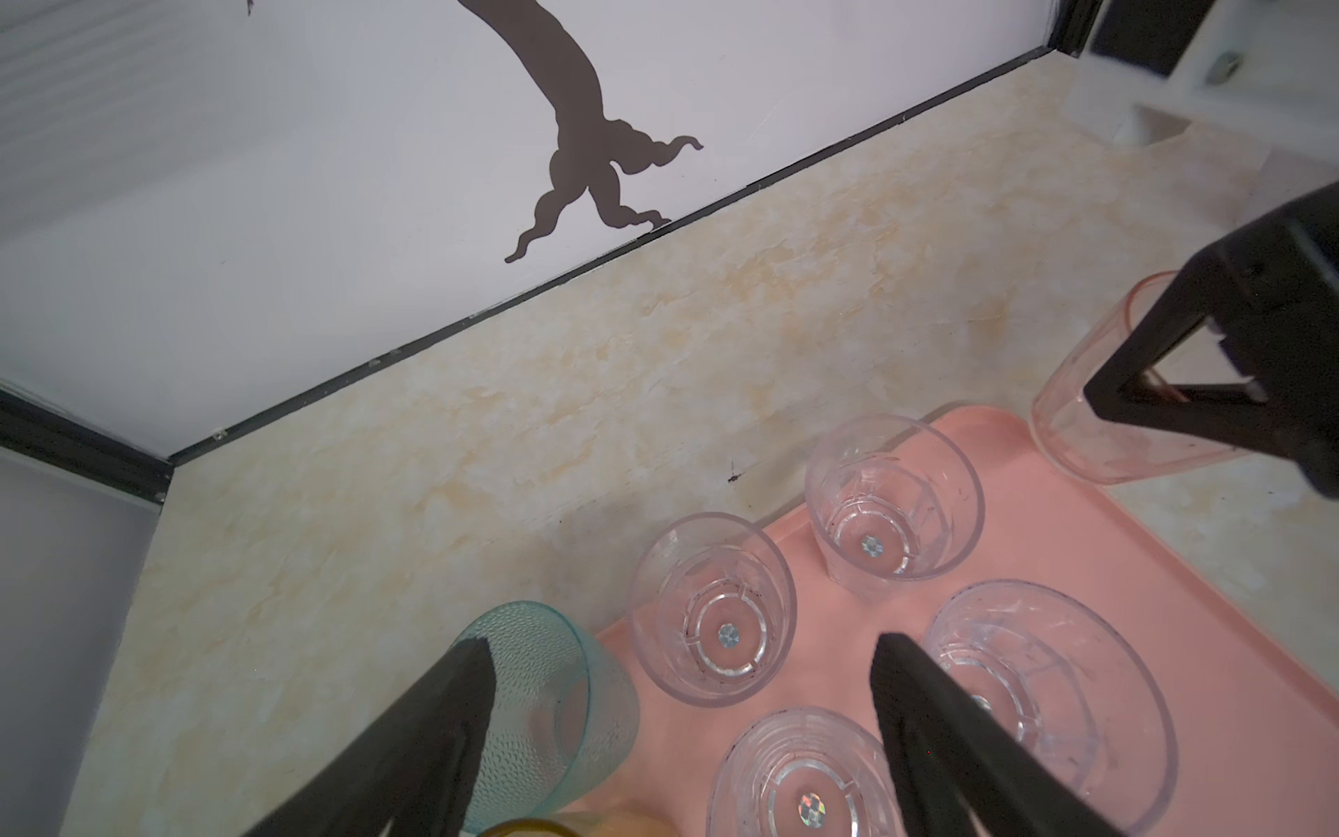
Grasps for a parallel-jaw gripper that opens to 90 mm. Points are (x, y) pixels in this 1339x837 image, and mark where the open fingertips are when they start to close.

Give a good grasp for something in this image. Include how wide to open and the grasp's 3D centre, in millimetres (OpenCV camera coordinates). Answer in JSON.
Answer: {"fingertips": [[748, 589], [793, 550]], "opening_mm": 32, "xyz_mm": [52, 89, 261]}

